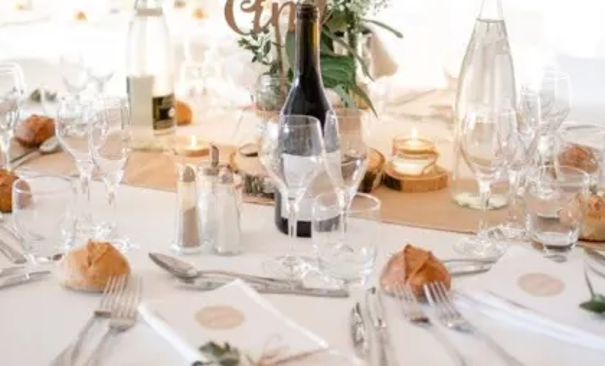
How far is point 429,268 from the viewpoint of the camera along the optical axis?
4.77ft

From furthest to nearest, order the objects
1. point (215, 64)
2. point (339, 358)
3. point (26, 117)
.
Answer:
point (215, 64) → point (26, 117) → point (339, 358)

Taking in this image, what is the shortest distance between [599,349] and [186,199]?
68cm

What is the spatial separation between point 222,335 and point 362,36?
89cm

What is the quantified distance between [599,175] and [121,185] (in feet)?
3.10

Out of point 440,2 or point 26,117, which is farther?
point 440,2

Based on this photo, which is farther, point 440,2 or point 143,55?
point 440,2

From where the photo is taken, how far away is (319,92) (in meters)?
1.77

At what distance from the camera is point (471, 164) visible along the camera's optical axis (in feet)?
5.77

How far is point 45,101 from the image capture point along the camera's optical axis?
240cm

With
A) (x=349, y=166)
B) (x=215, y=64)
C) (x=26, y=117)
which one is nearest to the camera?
(x=349, y=166)

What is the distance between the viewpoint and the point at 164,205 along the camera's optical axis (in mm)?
1881

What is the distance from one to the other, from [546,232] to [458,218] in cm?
20

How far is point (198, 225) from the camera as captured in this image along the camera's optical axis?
5.35ft

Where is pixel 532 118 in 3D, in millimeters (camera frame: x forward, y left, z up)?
(2041, -461, 129)

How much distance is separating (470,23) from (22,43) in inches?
90.0

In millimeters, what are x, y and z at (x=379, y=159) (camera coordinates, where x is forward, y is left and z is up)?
(1986, -151, 47)

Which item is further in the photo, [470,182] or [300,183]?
[470,182]

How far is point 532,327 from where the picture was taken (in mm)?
1372

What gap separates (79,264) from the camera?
4.78 feet

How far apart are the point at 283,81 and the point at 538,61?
1350 mm

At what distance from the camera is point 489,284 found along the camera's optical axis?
1458 millimetres

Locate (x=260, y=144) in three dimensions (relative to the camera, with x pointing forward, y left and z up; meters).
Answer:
(1.66, 0.07, 0.06)
